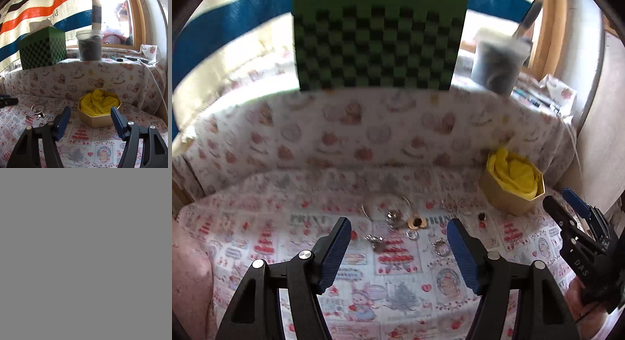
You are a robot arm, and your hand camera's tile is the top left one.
the plastic jar at pixel (x=89, y=45) camera range (centimetres) = 23
the gold octagonal box at pixel (x=99, y=117) z distance from camera (centimetres) = 16
the green checkered tissue box at pixel (x=42, y=54) depth value (centimetres) = 22
the spot at pixel (x=92, y=134) depth (centimetres) = 15
measured depth of the spot at pixel (x=149, y=42) (centimetres) = 23
